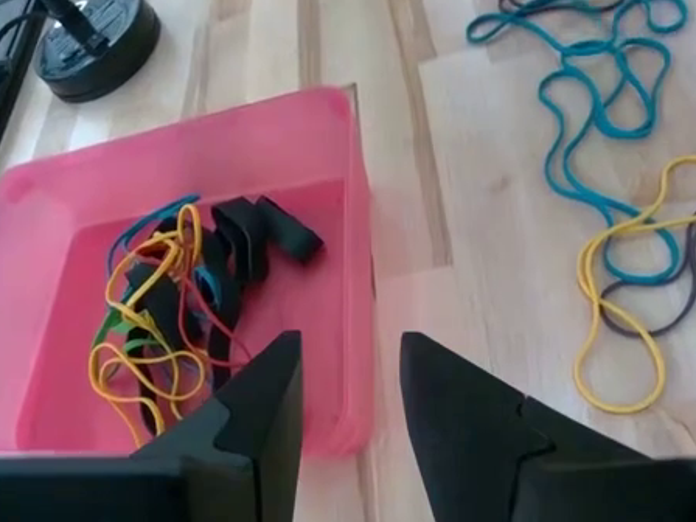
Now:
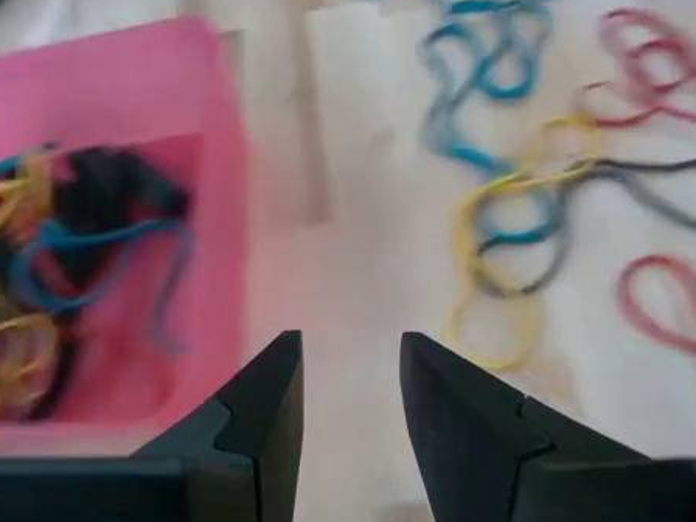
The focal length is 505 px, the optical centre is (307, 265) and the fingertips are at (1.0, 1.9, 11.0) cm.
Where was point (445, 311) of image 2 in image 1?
[573, 351]
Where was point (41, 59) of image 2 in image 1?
[187, 130]
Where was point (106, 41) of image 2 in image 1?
[246, 111]
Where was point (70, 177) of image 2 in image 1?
[216, 227]
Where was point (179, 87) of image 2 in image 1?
[309, 143]
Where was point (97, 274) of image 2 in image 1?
[242, 314]
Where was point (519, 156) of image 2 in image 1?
[644, 198]
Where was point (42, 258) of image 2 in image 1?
[197, 300]
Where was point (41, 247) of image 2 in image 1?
[196, 291]
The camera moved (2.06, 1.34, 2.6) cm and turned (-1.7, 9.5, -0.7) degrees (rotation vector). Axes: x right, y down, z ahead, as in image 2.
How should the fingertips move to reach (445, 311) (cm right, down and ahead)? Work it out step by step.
Match in image 1: (573, 351)
Lens distortion: small
Without the rotation = (573, 351) rotated by (1.7, -9.5, 0.7) degrees = (472, 333)
Parallax in x = 472 − 445 = 27 px
Pixels from centre = 472 − 307 = 165 px
Depth = (focal length × move right − pixels from centre × move ahead) ÷ parallax = (505 × 2.06 − 165 × 2.6) ÷ 27 = (1040.3 − 429) ÷ 27 = 611.3 ÷ 27 = 22.6 cm
Right of the camera = (x − centre x) × depth ÷ focal length = (445 − 307) × 22.6 ÷ 505 = 6.2 cm
Down from the camera = (y − centre y) × depth ÷ focal length = (311 − 265) × 22.6 ÷ 505 = 2.1 cm
From the fingertips = (right, down, depth) − fingertips = (6.2, 2.1, 22.6) − (1.0, 1.9, 11.0) = (5.2, 0.2, 11.6) cm
Is that point where the fingertips would close? no
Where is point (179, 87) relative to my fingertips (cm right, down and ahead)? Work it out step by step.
Match in image 1: (309, 143)
Lens distortion: small
Without the rotation = (309, 143) rotated by (1.7, -9.5, 0.7) degrees = (226, 125)
Parallax in x = 226 − 179 = 47 px
Pixels from centre = 226 − 307 = -81 px
Depth = (focal length × move right − pixels from centre × move ahead) ÷ parallax = (505 × 2.06 − (-81) × 2.6) ÷ 47 = (1040.3 − (-210.6)) ÷ 47 = 1250.9 ÷ 47 = 26.6 cm
Right of the camera = (x − centre x) × depth ÷ focal length = (179 − 307) × 26.6 ÷ 505 = -6.7 cm
Down from the camera = (y − centre y) × depth ÷ focal length = (87 − 265) × 26.6 ÷ 505 = -9.4 cm
From the fingertips = (right, down, depth) − fingertips = (-6.7, -9.4, 26.6) − (1.0, 1.9, 11.0) = (-7.7, -11.3, 15.6) cm
Is that point where the fingertips would close? no
